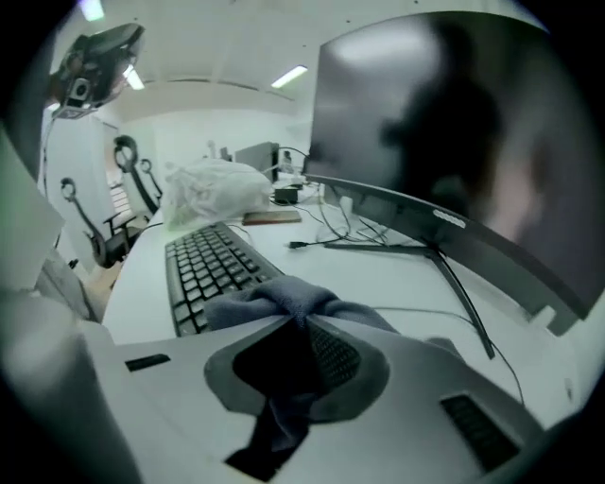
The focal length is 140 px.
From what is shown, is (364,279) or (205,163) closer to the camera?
(364,279)

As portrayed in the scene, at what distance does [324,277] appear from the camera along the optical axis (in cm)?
19.8

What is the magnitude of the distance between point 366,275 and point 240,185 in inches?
13.74

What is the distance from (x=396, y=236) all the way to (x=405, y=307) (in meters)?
0.193

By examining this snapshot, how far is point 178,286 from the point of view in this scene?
0.138 m

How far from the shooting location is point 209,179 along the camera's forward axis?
0.306 meters

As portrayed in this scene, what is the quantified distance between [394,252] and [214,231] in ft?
1.133

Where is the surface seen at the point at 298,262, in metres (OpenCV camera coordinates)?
(-0.006, 0.029, 0.225)

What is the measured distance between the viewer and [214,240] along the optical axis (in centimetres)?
22.4

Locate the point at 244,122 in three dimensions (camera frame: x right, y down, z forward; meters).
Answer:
(-1.663, -3.509, 3.230)

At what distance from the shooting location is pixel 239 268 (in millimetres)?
170

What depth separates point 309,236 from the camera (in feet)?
0.967

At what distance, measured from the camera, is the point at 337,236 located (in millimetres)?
298

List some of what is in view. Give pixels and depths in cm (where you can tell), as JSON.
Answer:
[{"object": "cloth", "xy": [283, 301]}, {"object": "keyboard", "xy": [210, 267], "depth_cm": 16.9}]

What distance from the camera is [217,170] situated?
1.053ft

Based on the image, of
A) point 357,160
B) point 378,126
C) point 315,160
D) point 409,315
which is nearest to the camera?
point 409,315

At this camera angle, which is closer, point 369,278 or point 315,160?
point 369,278

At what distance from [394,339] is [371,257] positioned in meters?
0.193
